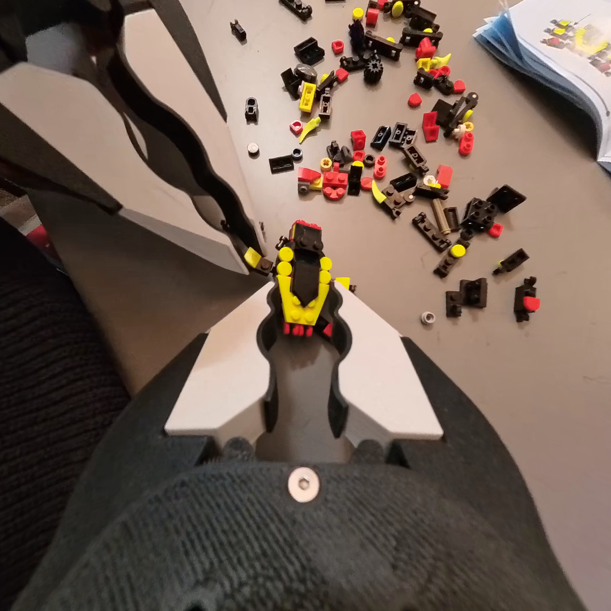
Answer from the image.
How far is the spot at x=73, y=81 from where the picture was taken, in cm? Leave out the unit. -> 8.2
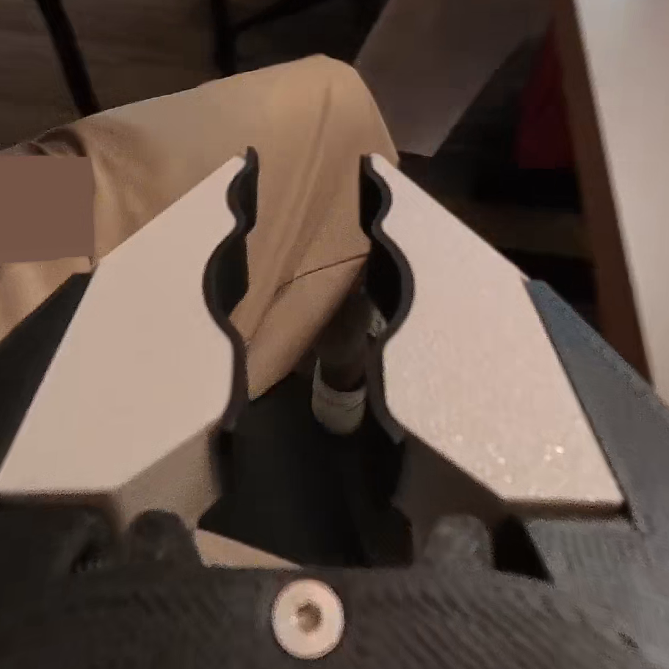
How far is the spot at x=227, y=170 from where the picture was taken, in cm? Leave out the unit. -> 11.7
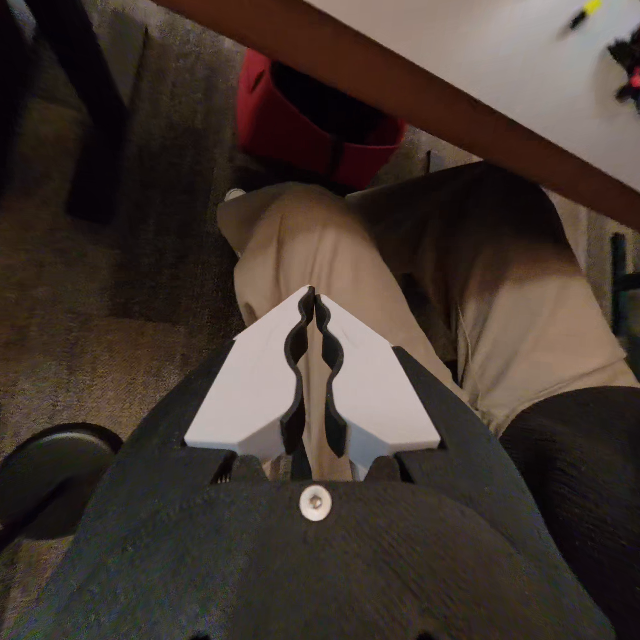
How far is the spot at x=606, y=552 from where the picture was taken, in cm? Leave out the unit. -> 17.7
